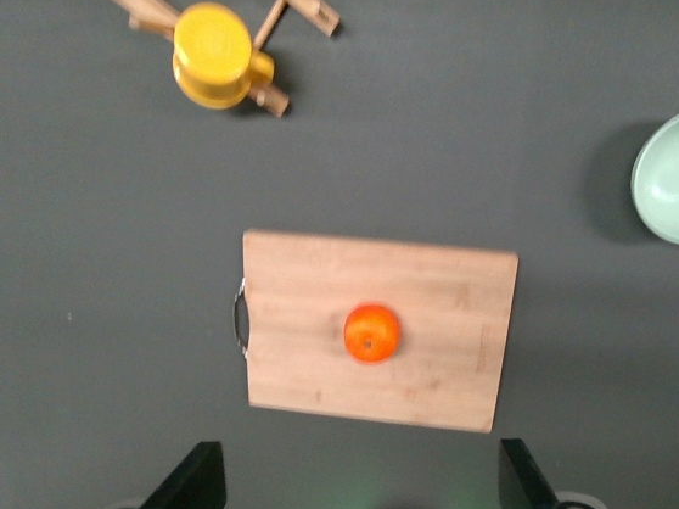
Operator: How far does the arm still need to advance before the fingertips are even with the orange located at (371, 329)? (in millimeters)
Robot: I'd say 372 millimeters.
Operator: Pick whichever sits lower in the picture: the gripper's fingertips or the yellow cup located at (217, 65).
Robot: In the picture, the gripper's fingertips appear lower than the yellow cup located at (217, 65).
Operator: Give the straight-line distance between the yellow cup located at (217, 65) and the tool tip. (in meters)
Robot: roughly 0.407 meters
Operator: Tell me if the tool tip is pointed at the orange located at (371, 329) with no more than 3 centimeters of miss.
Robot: Yep
